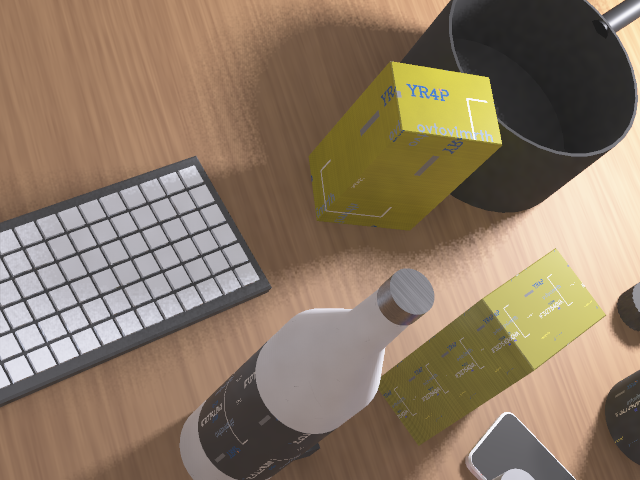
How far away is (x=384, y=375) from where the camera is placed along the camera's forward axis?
1115mm

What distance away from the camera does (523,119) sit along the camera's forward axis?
1336mm

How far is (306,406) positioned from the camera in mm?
876

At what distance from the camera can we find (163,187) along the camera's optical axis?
1.109 m

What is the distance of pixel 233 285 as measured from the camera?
1.094 metres

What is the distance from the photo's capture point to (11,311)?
39.45 inches

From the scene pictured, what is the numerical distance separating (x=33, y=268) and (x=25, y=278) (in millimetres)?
13

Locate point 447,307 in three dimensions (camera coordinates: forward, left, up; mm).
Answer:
(1199, -112, -59)

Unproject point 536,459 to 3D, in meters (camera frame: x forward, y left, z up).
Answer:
(1.157, -0.184, -0.187)

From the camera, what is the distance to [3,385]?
97.4cm

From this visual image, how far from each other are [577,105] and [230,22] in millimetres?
353

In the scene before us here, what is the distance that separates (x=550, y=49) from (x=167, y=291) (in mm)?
494

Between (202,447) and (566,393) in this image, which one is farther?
(566,393)

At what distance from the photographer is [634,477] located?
3.952ft

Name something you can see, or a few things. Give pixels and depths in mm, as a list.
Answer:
- keyboard [116, 274]: 1054 mm
- box [403, 147]: 1077 mm

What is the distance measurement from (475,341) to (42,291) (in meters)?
0.327

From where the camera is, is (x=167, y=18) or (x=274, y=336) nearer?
(x=274, y=336)
